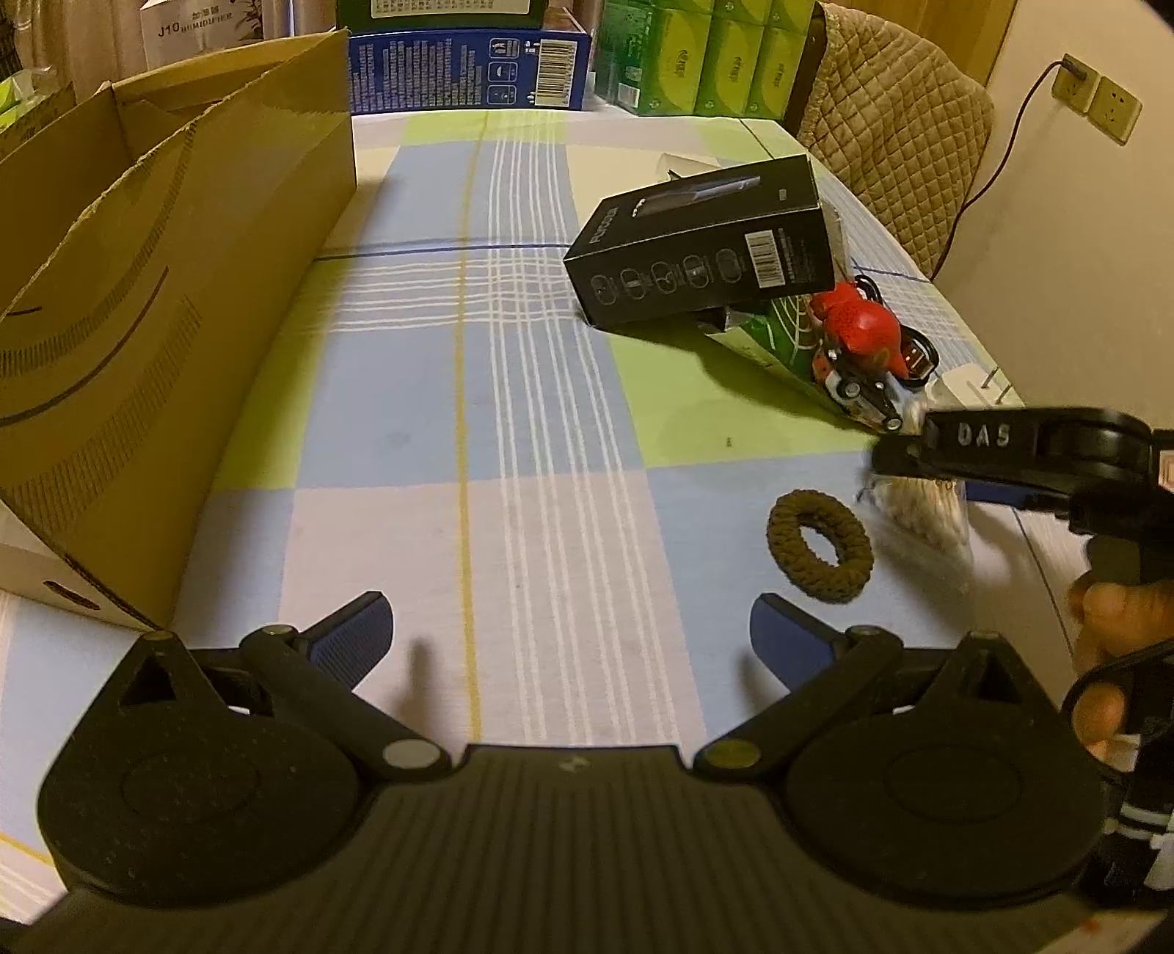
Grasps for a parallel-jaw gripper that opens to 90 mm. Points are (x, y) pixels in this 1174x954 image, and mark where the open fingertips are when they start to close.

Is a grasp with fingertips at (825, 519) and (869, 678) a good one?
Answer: No

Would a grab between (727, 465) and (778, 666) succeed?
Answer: No

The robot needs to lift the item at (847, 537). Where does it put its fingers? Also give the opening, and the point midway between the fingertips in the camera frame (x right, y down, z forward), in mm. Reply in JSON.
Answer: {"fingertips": [[802, 473], [825, 641]], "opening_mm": 79, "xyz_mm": [100, 36, 209]}

